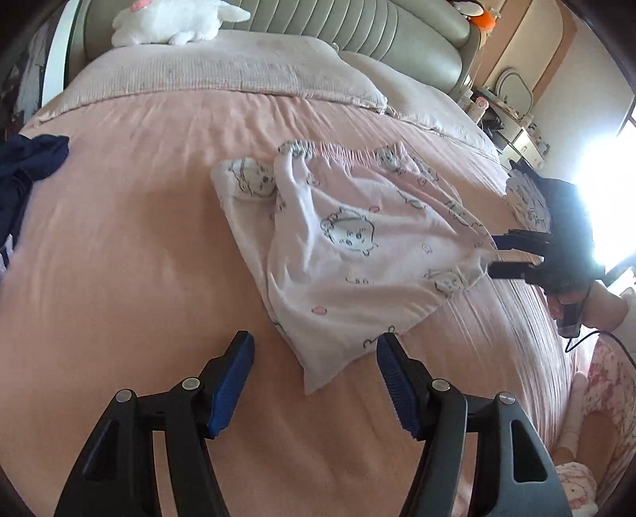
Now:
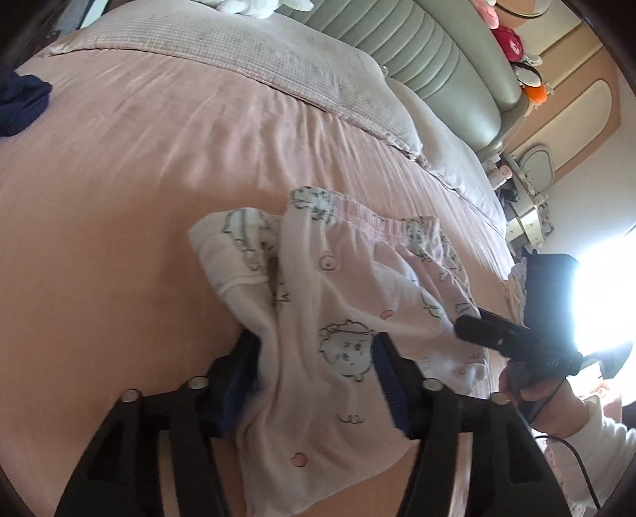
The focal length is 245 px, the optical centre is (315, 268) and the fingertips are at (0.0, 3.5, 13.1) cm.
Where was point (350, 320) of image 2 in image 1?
[343, 208]
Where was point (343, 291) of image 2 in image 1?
[331, 195]
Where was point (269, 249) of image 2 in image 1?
[272, 182]
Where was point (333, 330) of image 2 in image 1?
[334, 219]
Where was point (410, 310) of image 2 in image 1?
[395, 205]
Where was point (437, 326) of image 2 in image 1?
[425, 216]
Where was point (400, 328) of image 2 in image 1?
[390, 219]
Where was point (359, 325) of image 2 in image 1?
[351, 212]
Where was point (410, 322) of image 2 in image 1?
[398, 214]
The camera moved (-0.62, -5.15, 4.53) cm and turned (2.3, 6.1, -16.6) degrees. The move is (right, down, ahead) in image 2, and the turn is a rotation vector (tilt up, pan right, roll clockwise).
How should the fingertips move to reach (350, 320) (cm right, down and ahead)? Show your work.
Match in image 1: (343, 208)
Lens distortion: small
With the camera's turn undone = (343, 208) rotated by (-2.3, -6.1, 16.6) degrees = (331, 225)
Disparity in y = 225 - 320 = -95 px
Pixels from centre = 225 - 268 = -43 px
Depth = (focal length · move down - pixels from centre · move ahead) / disparity = (245 · (-5.15) - (-43) · 4.53) / (-95) = (-1261.75 - (-194.79)) / (-95) = -1066.96 / (-95) = 11.2 cm
Right of the camera = (x - centre x) · depth / focal length = (350 - 315) · 11.2 / 245 = 1.6 cm
Down from the camera = (y - centre y) · depth / focal length = (320 - 268) · 11.2 / 245 = 2.4 cm
Offset = (right, down, depth) - fingertips = (1.6, 2.4, 11.2) - (0.0, 3.5, 13.1) = (1.6, -1.1, -1.9) cm
Between the fingers? maybe
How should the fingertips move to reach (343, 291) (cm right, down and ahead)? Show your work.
Match in image 1: (331, 195)
Lens distortion: small
With the camera's turn undone = (331, 195) rotated by (-2.3, -6.1, 16.6) degrees = (324, 210)
Disparity in y = 210 - 291 = -81 px
Pixels from centre = 210 - 268 = -58 px
Depth = (focal length · move down - pixels from centre · move ahead) / disparity = (245 · (-5.15) - (-58) · 4.53) / (-81) = (-1261.75 - (-262.74)) / (-81) = -999.01 / (-81) = 12.3 cm
Right of the camera = (x - centre x) · depth / focal length = (343 - 315) · 12.3 / 245 = 1.4 cm
Down from the camera = (y - centre y) · depth / focal length = (291 - 268) · 12.3 / 245 = 1.2 cm
Offset = (right, down, depth) - fingertips = (1.4, 1.2, 12.3) - (0.0, 3.5, 13.1) = (1.4, -2.3, -0.8) cm
Between the fingers? no
